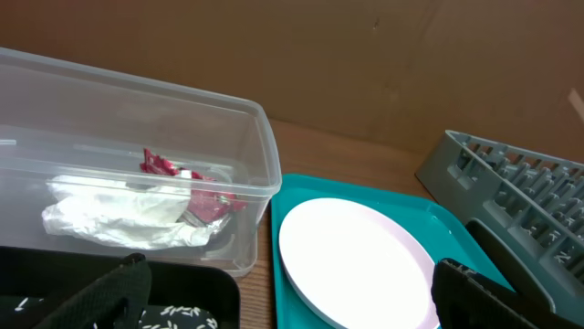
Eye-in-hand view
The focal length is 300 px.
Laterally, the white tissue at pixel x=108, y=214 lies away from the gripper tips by 154 millimeters left.
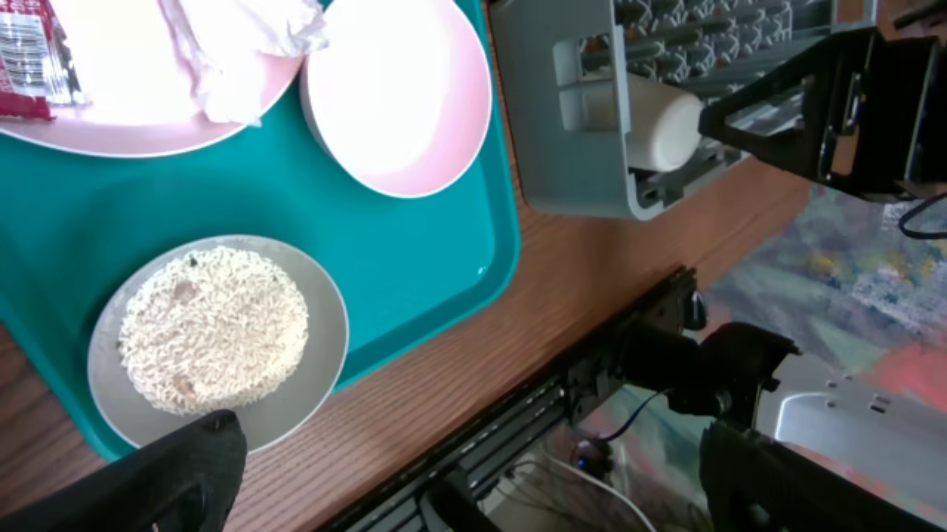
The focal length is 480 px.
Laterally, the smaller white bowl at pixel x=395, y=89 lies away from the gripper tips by 51 millimeters left.
